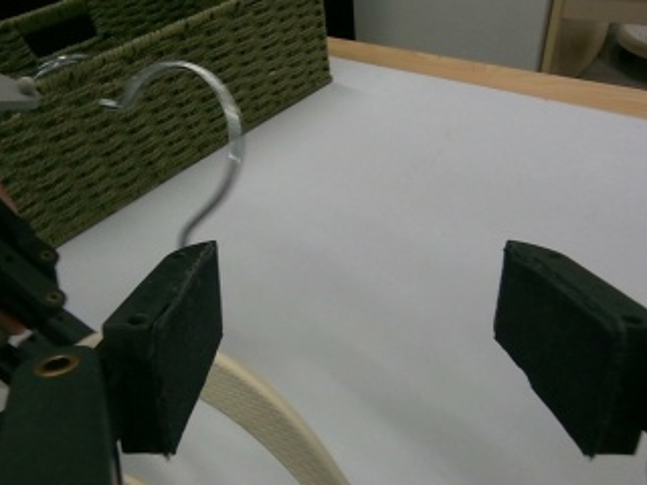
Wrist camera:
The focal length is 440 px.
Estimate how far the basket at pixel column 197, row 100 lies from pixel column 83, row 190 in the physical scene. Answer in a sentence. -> I get 5.0 in.
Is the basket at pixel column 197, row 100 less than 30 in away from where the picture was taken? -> Yes
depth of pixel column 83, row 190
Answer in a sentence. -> Pixel column 83, row 190 sits about 14.0 in away.
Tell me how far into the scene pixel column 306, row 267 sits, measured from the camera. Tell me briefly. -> About 12.0 in from the camera.
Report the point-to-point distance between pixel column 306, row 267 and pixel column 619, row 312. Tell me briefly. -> approx 9.5 in
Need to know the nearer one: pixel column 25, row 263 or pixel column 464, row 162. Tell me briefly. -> Closer: pixel column 25, row 263
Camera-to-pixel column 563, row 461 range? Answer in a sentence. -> The depth is 7.6 in.
